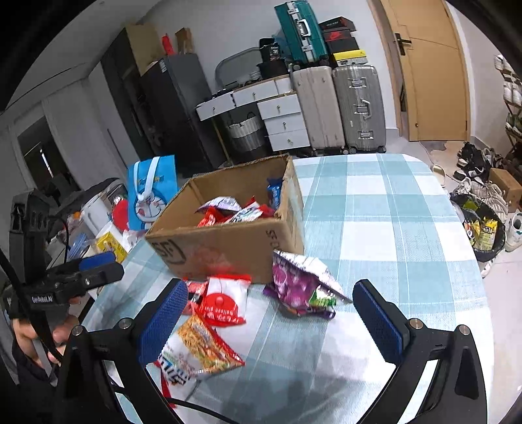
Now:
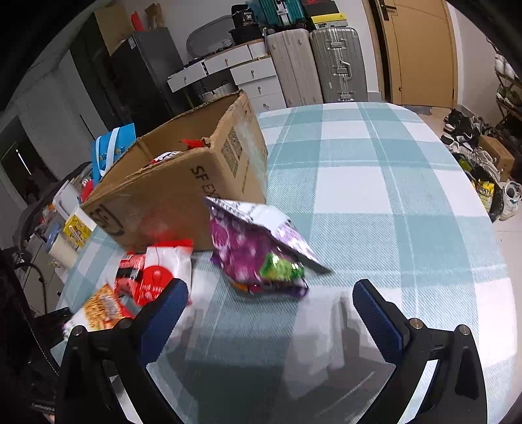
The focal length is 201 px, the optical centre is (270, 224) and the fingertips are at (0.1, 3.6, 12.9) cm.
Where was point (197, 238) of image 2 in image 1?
[253, 275]
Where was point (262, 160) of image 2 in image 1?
[300, 213]
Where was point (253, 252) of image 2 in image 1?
[304, 288]
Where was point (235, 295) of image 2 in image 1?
[281, 316]
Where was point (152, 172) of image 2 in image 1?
[232, 228]
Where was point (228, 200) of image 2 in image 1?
[287, 253]
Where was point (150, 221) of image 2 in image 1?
[216, 259]
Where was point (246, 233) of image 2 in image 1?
[299, 276]
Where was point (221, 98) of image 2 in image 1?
[267, 156]
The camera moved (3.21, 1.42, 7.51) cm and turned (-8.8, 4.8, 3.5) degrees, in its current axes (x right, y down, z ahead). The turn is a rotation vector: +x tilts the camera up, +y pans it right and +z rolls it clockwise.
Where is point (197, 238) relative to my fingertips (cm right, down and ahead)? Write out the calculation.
Same point in image 1: (253, 275)
Lens distortion: too large to triangulate
Depth by eye ≈ 19.3 cm
Right of the camera ≈ -7.4 cm
Down from the camera ≈ 1.4 cm
From the fingertips = (right, down, depth) − fingertips = (-7.4, 1.4, 19.3) − (0.1, 3.6, 12.9) = (-7.5, -2.2, 6.4) cm
Would the fingertips close on that exact spot? no
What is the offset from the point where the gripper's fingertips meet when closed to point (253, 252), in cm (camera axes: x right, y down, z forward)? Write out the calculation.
Same point in image 1: (304, 288)
Lens distortion: small
With the camera's turn undone = (304, 288) rotated by (8.8, -4.8, -3.5) degrees = (289, 253)
Disparity in x = 289 − 253 = 36 px
Pixels from centre = 289 − 270 = 19 px
Depth = (focal length × move right − pixels from centre × move ahead) / disparity = (201 × 3.21 − 19 × 7.51) / 36 = (645.21 − 142.69) / 36 = 502.52 / 36 = 14.0 cm
Right of the camera = (x − centre x) × depth / focal length = (253 − 270) × 14.0 / 201 = -1.2 cm
Down from the camera = (y − centre y) × depth / focal length = (252 − 224) × 14.0 / 201 = 2.0 cm
From the fingertips = (right, down, depth) − fingertips = (-1.2, 2.0, 14.0) − (0.1, 3.6, 12.9) = (-1.3, -1.6, 1.1) cm
Would the fingertips close on that exact spot? maybe
